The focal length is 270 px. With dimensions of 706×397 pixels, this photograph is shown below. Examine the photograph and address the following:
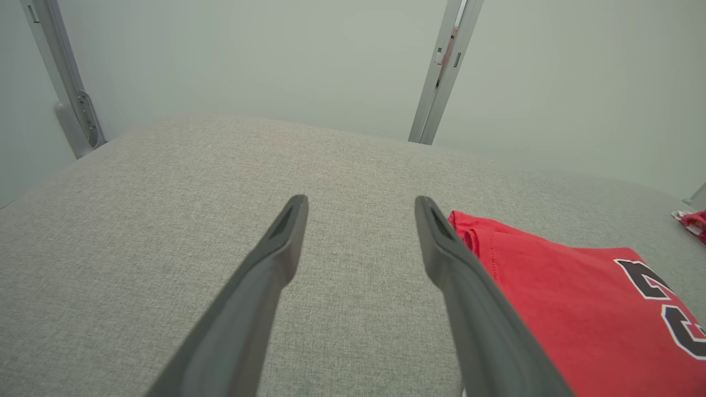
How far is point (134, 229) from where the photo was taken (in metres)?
0.23

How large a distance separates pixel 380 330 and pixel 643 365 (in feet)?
0.61

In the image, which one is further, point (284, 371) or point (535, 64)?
point (535, 64)

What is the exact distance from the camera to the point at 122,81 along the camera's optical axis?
73.9 cm

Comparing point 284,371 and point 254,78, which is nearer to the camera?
point 284,371

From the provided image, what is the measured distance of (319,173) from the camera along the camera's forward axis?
334 millimetres

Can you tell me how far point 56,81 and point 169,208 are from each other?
0.78 meters

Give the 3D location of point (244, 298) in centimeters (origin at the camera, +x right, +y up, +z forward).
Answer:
(-2.6, -2.7, 6.4)

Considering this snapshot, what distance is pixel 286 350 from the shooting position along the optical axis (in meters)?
0.18

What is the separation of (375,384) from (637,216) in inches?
18.91

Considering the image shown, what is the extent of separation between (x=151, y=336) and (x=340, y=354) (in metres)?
0.12

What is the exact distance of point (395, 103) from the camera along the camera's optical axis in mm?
740

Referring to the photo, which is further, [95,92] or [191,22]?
[95,92]

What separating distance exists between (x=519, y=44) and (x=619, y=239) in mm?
534

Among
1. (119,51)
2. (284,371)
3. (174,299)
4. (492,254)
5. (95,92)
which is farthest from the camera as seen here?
(95,92)

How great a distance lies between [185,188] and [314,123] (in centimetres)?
53.5

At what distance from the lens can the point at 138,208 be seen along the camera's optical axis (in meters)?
0.25

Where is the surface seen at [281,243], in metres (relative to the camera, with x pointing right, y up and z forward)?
(-0.021, -0.016, 0.078)

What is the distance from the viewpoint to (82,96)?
2.468 feet

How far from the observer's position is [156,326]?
174 mm

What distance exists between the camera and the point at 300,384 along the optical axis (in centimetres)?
16.4

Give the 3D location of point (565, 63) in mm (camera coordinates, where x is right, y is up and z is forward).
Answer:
(541, 316, 662)

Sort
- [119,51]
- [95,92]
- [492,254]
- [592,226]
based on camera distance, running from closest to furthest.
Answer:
[492,254] → [592,226] → [119,51] → [95,92]
